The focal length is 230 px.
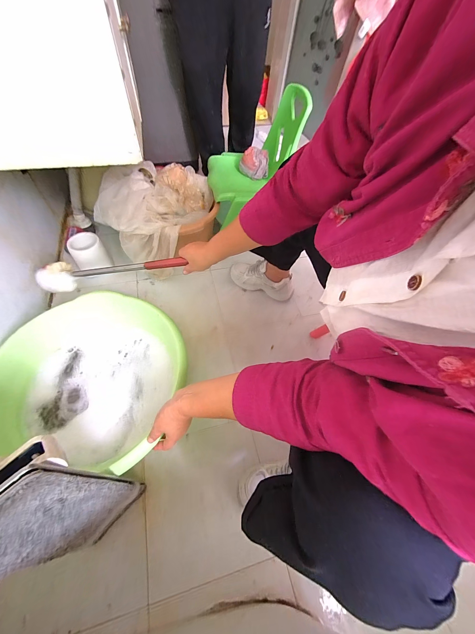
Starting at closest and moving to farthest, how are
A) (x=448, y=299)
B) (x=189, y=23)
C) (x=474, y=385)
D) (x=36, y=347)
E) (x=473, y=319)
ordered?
(x=474, y=385) → (x=473, y=319) → (x=448, y=299) → (x=36, y=347) → (x=189, y=23)

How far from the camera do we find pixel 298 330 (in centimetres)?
87.3

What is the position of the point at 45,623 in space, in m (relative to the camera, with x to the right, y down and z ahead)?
(-0.374, 0.597, 0.457)

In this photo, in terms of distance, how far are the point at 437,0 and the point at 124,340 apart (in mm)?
791

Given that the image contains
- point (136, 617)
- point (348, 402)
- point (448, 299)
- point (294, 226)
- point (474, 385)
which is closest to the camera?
point (474, 385)

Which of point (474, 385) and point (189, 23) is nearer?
point (474, 385)

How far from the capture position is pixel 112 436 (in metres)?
0.567

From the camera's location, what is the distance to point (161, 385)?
25.59 inches

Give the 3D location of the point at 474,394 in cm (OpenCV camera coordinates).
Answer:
(11.1, 3.6, 11.0)

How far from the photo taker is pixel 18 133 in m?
0.527

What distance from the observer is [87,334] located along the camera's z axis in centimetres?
70.6

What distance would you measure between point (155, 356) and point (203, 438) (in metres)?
0.273

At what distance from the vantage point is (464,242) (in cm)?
14.2

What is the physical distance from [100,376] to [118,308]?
211mm

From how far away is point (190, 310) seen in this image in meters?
0.878

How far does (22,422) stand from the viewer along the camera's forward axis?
0.570 meters

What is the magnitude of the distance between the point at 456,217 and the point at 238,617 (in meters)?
0.723

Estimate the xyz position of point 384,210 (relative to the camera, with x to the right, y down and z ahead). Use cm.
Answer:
(12.9, -9.3, 20.6)

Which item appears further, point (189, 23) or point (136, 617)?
point (189, 23)

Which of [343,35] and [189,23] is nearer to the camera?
[189,23]

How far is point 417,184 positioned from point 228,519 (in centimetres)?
73.5

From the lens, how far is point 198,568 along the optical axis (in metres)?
0.526

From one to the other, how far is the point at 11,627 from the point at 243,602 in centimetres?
44.6
